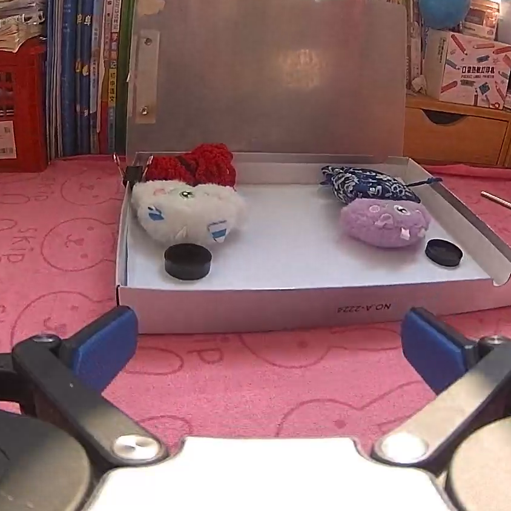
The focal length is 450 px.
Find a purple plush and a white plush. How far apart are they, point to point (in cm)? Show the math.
Purple plush: pixel (377, 221), depth ≈ 35.7 cm
White plush: pixel (175, 213), depth ≈ 32.6 cm
Offset across the image ≈ 15.5 cm
Depth offset = 35.7 − 32.6 = 3.1 cm
Straight-line distance = √(offset across the image² + depth offset²) = √(15.5² + 3.1²) = 15.8 cm
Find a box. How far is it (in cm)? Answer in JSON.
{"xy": [289, 77], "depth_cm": 49.4}
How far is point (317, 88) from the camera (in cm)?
50.1
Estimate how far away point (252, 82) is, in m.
0.486
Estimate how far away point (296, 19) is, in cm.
48.4
